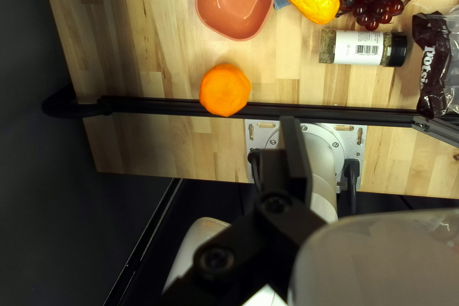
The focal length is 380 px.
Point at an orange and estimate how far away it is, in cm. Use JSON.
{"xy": [225, 89], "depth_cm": 51.9}
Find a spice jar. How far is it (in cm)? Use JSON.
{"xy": [358, 48], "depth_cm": 47.3}
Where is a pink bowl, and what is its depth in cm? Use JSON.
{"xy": [235, 0], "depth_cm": 50.2}
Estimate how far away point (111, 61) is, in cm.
59.0
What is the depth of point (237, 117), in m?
0.582
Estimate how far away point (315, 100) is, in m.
0.566
